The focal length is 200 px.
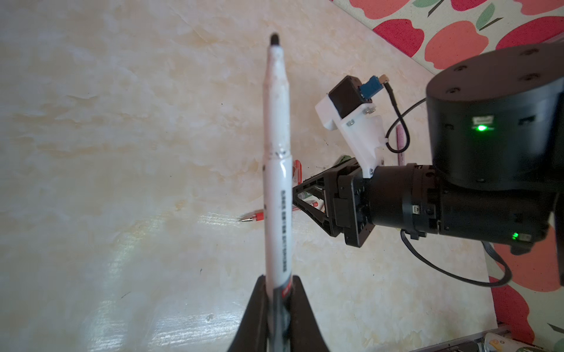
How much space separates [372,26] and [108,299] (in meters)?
0.787

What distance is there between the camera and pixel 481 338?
479 mm

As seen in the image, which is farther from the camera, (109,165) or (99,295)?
(109,165)

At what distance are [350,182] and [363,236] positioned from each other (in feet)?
0.185

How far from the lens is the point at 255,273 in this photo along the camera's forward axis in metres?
0.275

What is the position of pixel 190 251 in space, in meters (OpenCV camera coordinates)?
(-0.108, 0.093, 0.246)

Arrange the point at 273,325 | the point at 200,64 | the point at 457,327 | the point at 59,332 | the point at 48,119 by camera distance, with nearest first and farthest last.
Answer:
1. the point at 273,325
2. the point at 59,332
3. the point at 48,119
4. the point at 200,64
5. the point at 457,327

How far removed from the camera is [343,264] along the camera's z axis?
0.345 metres

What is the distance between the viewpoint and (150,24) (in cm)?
28.0

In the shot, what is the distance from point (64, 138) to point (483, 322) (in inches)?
35.33

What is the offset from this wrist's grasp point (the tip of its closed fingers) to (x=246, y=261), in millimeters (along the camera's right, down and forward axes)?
(-43, 66, 179)

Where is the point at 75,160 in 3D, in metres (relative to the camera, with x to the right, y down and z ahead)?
(-0.220, -0.011, 0.214)

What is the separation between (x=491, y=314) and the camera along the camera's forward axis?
1.724 feet

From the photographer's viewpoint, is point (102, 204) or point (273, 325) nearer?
point (273, 325)

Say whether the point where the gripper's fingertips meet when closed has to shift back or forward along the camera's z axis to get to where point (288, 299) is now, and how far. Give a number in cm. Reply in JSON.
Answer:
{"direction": "back", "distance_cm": 1.9}

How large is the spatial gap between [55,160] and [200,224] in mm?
160

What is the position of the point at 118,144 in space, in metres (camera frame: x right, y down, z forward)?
(-0.189, -0.031, 0.235)

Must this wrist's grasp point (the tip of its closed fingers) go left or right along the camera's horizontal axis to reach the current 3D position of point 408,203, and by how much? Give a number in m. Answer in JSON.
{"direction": "right", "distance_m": 0.112}

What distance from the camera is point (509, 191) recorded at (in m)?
0.131

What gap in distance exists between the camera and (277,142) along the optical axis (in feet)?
0.212

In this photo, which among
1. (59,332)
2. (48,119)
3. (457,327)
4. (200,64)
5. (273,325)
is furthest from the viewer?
(457,327)

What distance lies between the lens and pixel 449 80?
0.408 feet

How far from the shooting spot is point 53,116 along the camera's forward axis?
8.40 inches

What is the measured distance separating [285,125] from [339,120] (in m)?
0.146

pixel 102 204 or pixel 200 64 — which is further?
pixel 200 64

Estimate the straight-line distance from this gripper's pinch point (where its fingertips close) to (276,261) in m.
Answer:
0.029

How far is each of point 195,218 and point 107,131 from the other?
0.140 metres
